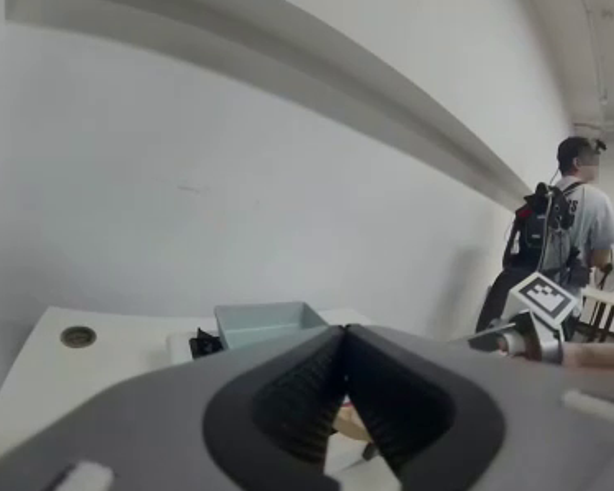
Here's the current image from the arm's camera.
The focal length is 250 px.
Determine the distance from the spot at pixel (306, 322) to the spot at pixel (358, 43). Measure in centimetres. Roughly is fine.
Estimated: 61 cm.

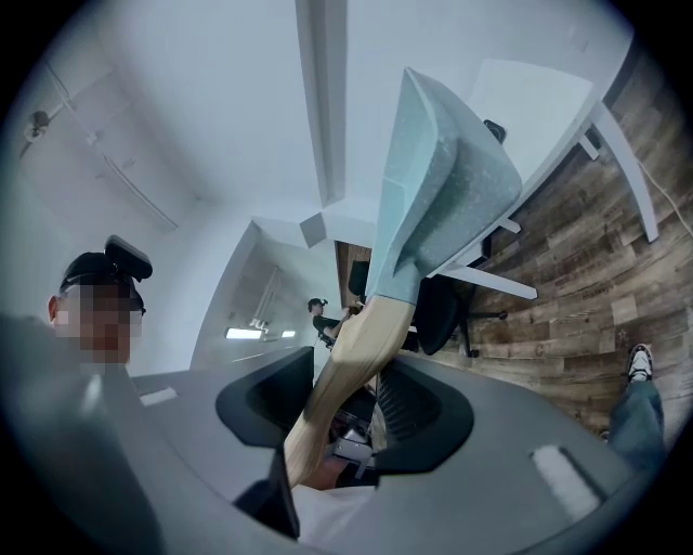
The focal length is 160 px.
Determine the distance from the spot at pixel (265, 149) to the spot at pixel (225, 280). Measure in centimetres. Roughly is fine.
Estimated: 103 cm.

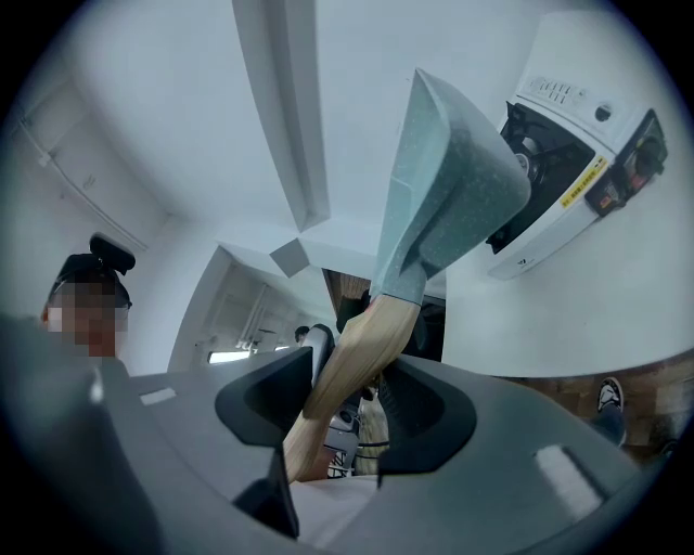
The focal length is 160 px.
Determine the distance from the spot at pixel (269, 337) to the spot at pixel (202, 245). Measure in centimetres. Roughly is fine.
Estimated: 309 cm.

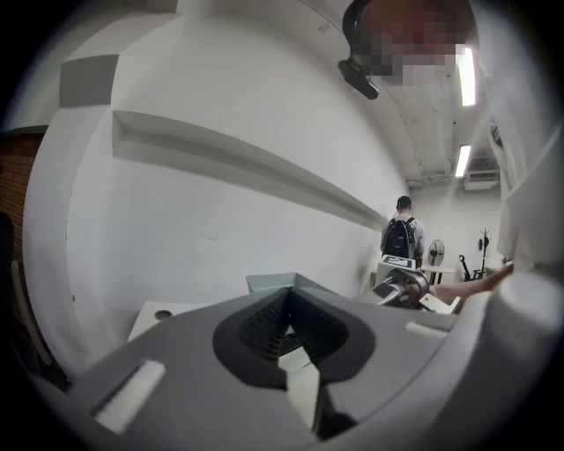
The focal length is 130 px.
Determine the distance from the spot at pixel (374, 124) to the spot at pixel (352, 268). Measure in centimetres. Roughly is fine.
Estimated: 204 cm.

